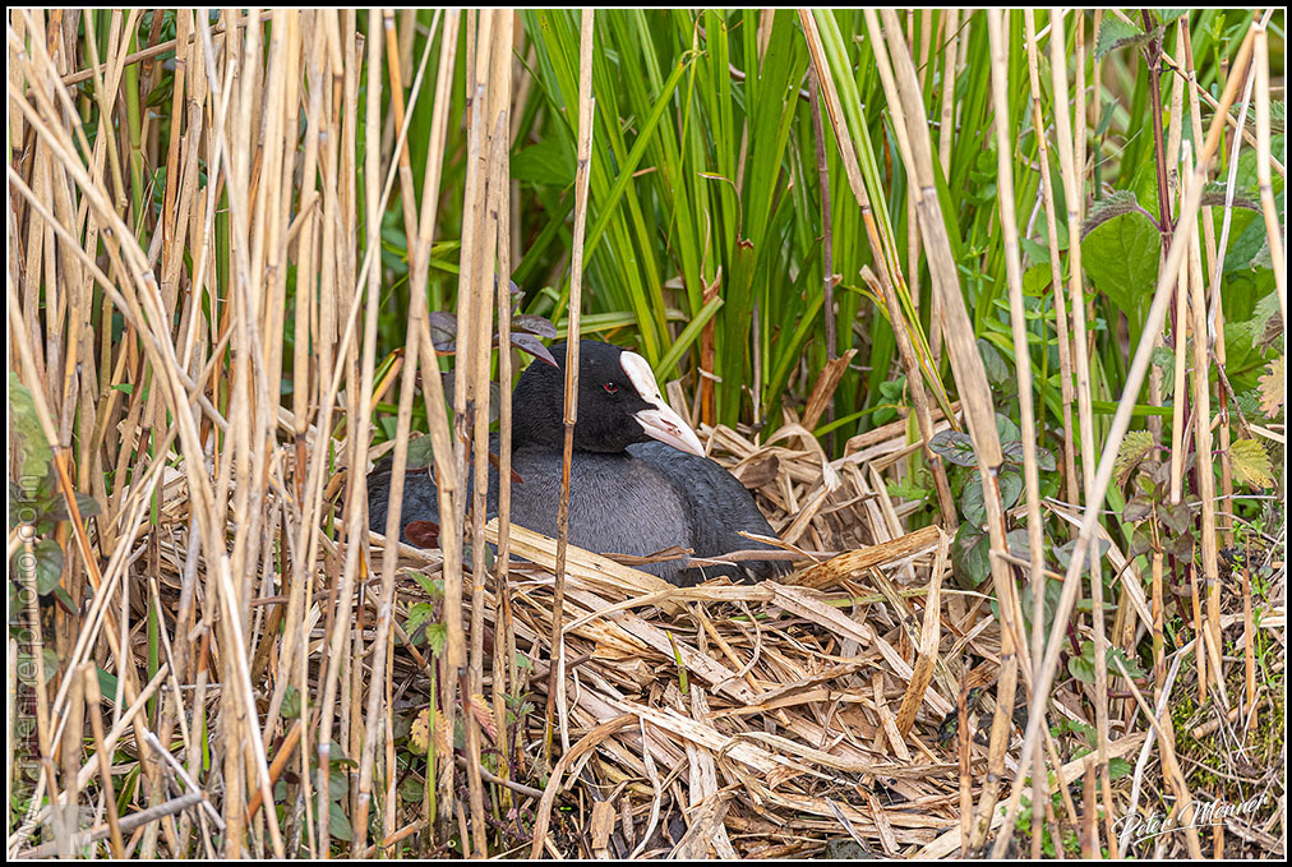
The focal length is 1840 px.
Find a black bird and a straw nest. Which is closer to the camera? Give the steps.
Black bird: pixel (609, 471), depth ≈ 83.8 cm
Straw nest: pixel (752, 677), depth ≈ 72.2 cm
Depths: 72.2 < 83.8
Closer to the camera: straw nest
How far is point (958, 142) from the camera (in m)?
0.821
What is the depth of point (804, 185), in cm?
85.3
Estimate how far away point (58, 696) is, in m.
0.589
